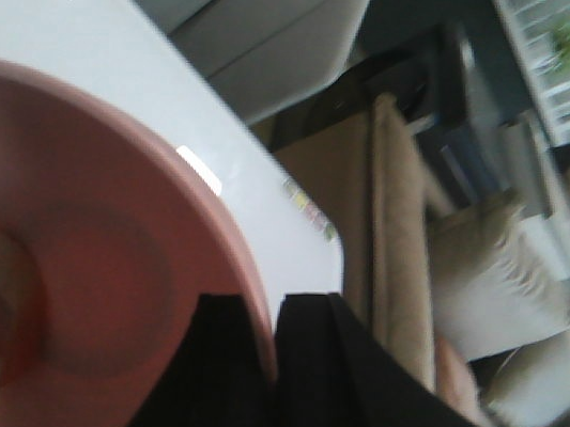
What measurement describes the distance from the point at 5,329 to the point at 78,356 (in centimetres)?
2.3

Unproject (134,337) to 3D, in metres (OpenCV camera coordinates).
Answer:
(-0.047, 0.038, 0.163)

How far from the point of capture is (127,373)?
16.3 cm

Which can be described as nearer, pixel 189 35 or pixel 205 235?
pixel 205 235

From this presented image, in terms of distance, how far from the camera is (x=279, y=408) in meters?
0.09

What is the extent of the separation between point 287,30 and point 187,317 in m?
0.97

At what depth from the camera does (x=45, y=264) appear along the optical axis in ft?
0.54

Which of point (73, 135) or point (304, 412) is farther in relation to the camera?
point (73, 135)

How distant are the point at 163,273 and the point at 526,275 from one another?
62.47 inches

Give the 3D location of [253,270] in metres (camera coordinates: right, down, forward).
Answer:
(-0.007, 0.012, 0.111)

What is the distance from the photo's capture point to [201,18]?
1061mm

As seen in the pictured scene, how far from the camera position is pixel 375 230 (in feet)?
4.29

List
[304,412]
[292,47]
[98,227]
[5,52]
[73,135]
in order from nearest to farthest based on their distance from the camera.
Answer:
[304,412] < [73,135] < [98,227] < [5,52] < [292,47]

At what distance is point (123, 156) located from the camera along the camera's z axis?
13.8cm

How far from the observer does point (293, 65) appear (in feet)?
3.45

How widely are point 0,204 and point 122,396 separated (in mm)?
69

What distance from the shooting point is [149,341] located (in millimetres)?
161
